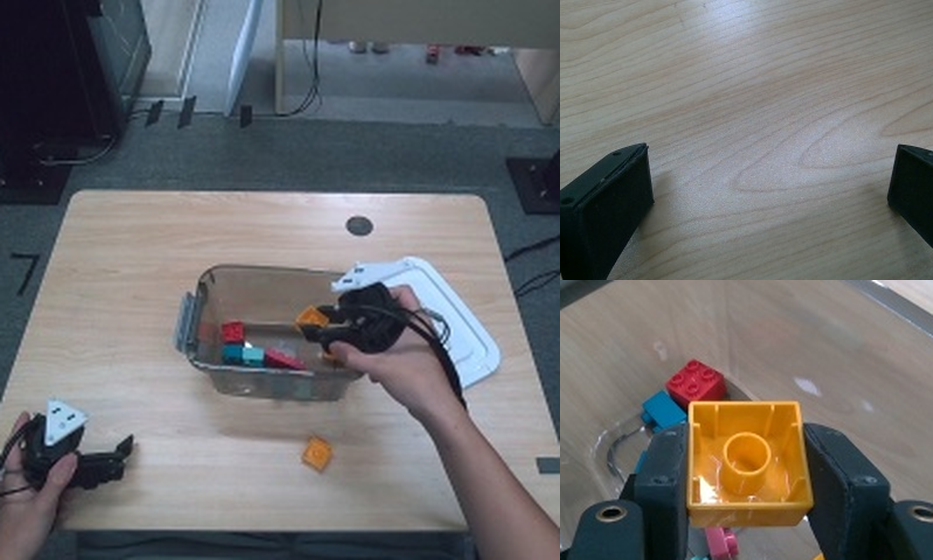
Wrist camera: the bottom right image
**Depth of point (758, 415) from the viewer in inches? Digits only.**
4.6

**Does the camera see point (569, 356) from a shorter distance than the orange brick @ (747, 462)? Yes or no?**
No.

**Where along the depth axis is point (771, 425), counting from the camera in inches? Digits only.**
4.8

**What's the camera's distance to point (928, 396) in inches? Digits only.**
6.3

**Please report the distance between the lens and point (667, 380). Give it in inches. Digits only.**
11.0

